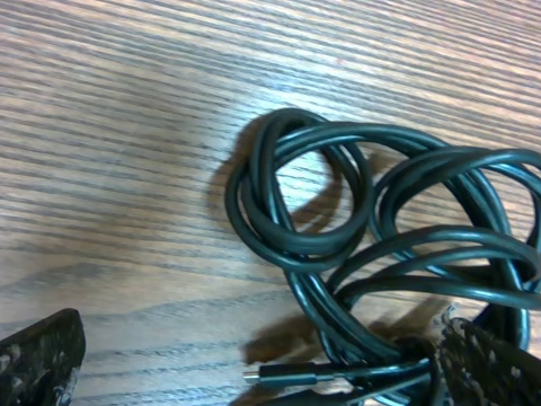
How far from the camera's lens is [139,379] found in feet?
0.483

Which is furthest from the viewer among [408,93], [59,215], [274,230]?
[408,93]

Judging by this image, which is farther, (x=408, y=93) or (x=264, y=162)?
(x=408, y=93)

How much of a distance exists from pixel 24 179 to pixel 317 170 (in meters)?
0.114

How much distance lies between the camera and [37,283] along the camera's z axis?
138 mm

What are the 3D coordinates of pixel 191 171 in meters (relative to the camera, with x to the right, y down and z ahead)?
(-0.032, -0.012, 0.146)

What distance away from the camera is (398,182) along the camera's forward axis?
13.4 cm

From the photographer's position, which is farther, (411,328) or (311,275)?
(411,328)

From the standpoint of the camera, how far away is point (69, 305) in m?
0.141

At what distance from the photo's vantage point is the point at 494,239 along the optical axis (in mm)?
116

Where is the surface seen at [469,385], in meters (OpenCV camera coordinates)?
(0.046, 0.042, 0.084)

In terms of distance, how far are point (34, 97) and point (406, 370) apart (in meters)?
0.173

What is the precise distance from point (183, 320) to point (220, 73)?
0.101 m

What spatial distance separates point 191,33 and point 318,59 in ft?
0.173

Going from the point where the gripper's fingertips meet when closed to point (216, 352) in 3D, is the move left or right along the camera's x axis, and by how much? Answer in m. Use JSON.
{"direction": "left", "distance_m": 0.021}

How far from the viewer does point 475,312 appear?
0.569ft

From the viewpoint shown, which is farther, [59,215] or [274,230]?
[59,215]

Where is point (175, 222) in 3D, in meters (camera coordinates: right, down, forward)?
(-0.038, 0.008, 0.146)

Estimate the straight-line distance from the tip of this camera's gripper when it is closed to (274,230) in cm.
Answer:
3.3

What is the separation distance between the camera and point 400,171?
0.134 metres

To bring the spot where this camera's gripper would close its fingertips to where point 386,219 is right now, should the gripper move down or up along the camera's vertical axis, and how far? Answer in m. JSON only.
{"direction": "up", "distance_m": 0.028}

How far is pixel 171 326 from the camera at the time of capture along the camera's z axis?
148 millimetres

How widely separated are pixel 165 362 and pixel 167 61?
12.1cm

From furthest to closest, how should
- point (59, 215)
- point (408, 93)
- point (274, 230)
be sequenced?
point (408, 93) → point (59, 215) → point (274, 230)

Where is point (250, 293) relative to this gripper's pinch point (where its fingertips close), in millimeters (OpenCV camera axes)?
(-7, 4, 59)

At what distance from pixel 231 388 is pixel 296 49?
0.145m

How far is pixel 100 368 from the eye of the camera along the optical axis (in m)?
0.144
